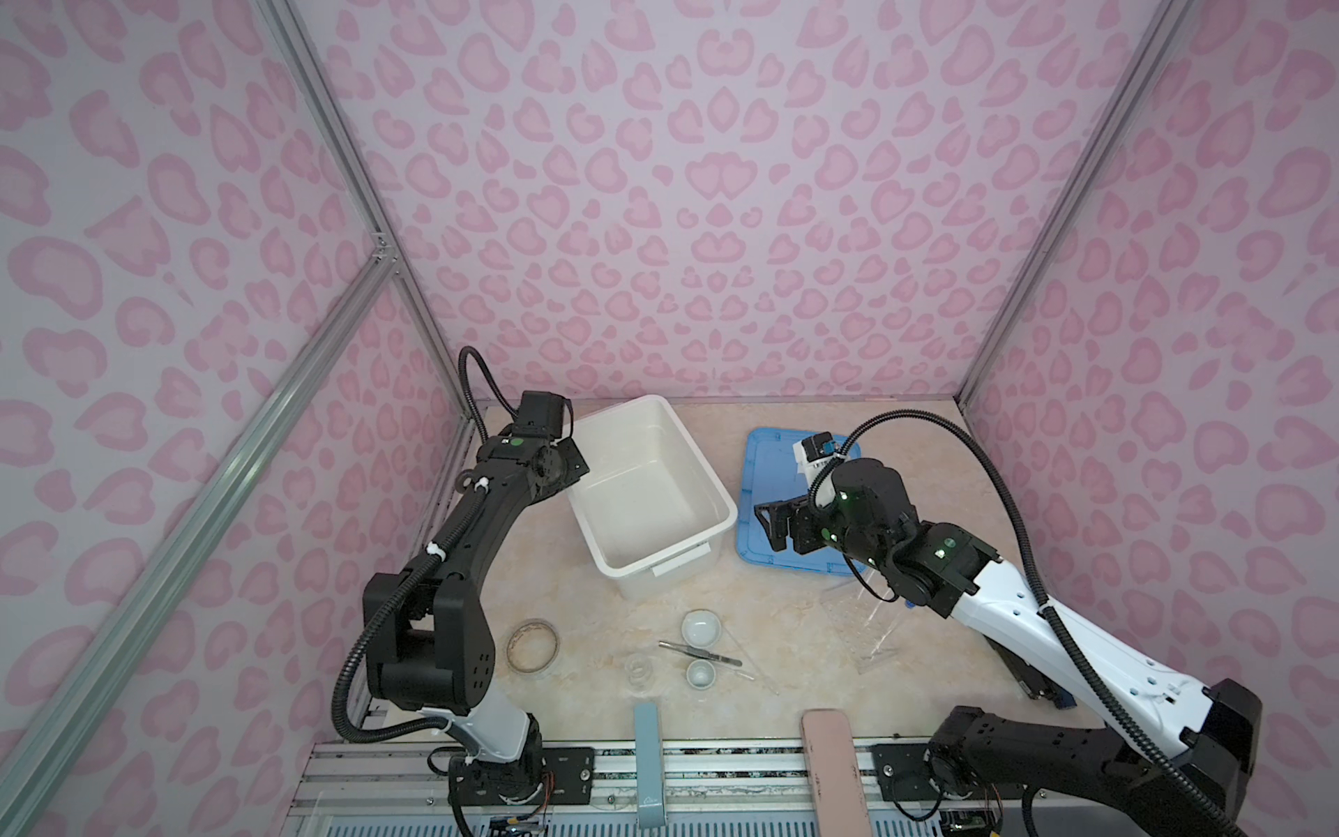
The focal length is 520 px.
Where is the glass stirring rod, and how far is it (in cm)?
(734, 638), 88.0 cm
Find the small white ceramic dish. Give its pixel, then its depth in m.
(701, 674), 0.832 m
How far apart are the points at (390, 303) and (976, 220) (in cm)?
108.8
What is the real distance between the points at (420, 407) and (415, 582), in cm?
75.6
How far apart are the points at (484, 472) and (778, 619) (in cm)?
56.5
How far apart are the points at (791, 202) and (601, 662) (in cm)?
85.5
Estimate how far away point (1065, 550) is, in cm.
96.4
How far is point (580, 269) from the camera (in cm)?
101.3
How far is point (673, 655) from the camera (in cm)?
86.0
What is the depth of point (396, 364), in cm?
100.2
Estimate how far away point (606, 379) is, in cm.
122.3
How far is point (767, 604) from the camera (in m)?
0.92
